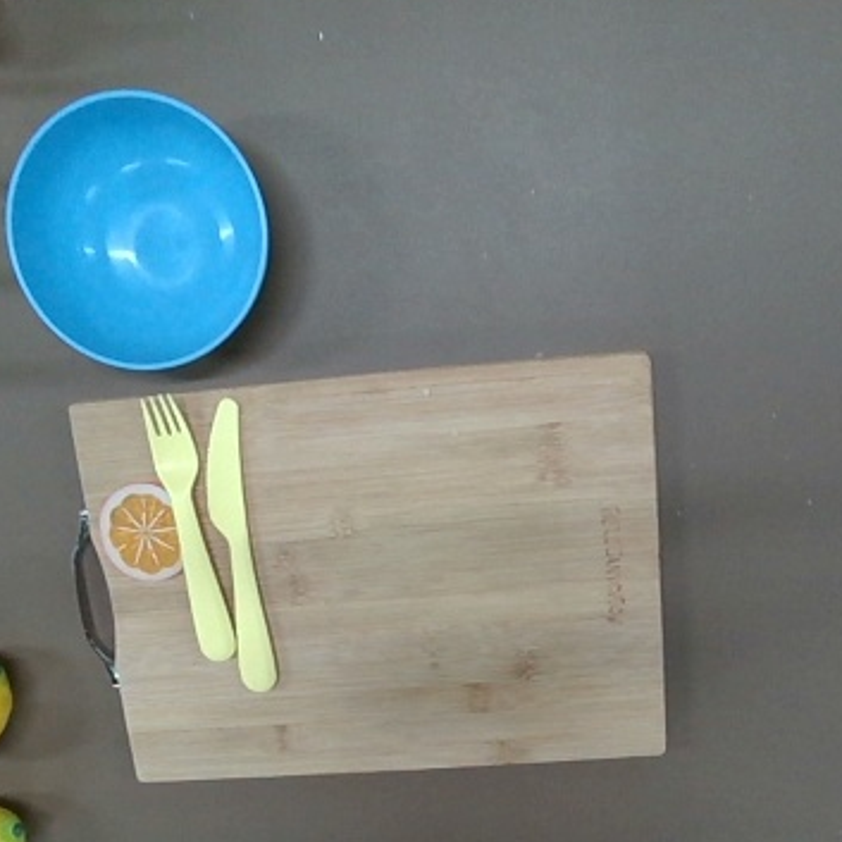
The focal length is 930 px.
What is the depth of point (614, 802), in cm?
57.7
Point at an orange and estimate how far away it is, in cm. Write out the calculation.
Location: (139, 537)
Edge pixels: (128, 488), (147, 581)
Apparent size = √((147 - 128)² + (581 - 488)²) = 95 px
Actual size ≈ 5.6 cm
Distance from the camera = focal length × actual size / apparent size = 930 × 5.6 / 95 = 54.8 cm
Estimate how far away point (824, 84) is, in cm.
47.9
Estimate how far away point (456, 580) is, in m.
0.54
